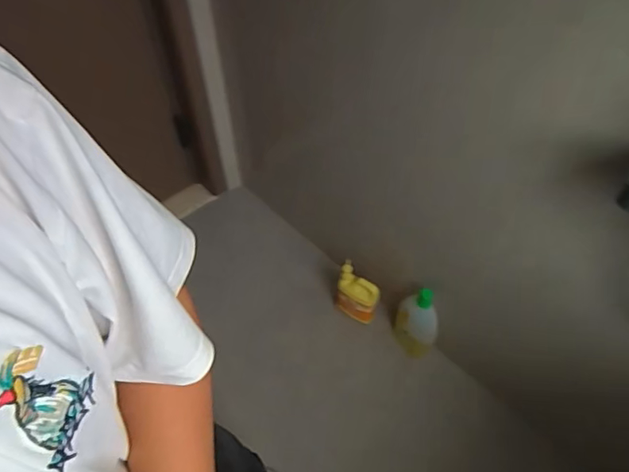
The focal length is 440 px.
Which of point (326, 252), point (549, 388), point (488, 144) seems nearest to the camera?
point (488, 144)

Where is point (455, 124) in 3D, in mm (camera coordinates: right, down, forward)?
(394, -310, 1181)

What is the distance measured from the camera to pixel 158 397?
0.38 meters

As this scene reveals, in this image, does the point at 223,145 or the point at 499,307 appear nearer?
the point at 499,307

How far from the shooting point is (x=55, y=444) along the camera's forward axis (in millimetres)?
232

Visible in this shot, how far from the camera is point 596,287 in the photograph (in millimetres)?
1229

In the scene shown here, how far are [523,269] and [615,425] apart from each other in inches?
20.76

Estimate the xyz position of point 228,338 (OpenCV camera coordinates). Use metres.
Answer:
(-0.291, 0.359, 1.646)

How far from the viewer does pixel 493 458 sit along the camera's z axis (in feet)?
4.50

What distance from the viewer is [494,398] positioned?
1452 millimetres

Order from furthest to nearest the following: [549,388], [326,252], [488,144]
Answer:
[326,252], [549,388], [488,144]

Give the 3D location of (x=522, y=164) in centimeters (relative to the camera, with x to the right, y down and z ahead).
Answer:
(59.0, -20.1, 118.2)

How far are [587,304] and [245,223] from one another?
1.34 meters

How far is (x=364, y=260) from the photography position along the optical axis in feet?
5.48

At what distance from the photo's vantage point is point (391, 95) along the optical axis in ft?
3.89

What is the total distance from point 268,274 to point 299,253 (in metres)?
0.15

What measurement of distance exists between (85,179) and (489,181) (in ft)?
4.00

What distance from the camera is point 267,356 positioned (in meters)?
1.62

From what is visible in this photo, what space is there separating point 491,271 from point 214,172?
1269 millimetres

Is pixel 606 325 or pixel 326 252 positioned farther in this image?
pixel 326 252

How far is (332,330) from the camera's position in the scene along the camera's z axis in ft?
5.51

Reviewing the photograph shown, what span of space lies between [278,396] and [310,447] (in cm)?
19.5

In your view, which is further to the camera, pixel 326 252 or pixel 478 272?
pixel 326 252
